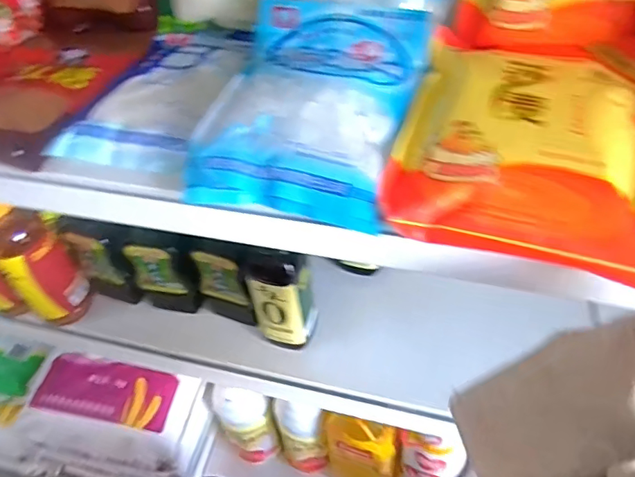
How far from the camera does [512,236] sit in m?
0.33

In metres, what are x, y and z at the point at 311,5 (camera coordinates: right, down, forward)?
(-0.005, -0.210, 0.453)

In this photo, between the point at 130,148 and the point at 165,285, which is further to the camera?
the point at 165,285

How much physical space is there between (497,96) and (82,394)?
67.9 centimetres

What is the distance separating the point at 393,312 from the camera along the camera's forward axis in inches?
27.34

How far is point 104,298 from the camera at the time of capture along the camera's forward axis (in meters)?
0.69

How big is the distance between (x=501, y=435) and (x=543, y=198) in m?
0.15

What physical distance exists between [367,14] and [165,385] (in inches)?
22.13

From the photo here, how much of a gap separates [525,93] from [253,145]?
0.727 feet

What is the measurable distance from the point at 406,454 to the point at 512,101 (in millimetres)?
527

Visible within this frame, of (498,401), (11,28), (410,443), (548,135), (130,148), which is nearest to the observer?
(498,401)

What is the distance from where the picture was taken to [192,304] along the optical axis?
0.67 metres

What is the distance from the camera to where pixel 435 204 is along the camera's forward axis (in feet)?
1.15

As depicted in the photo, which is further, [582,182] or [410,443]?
[410,443]

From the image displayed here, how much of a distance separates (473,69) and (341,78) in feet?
0.39

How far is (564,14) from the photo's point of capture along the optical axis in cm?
45.5

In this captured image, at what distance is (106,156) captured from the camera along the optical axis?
43.8cm

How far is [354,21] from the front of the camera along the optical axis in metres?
0.45

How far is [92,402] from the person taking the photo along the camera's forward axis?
729mm

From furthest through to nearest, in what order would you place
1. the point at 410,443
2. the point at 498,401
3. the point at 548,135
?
the point at 410,443 > the point at 548,135 > the point at 498,401

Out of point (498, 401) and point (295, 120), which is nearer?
point (498, 401)

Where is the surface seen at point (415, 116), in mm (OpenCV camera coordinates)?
(81, -100, 414)

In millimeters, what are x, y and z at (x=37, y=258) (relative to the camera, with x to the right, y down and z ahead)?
(-333, 23, 598)
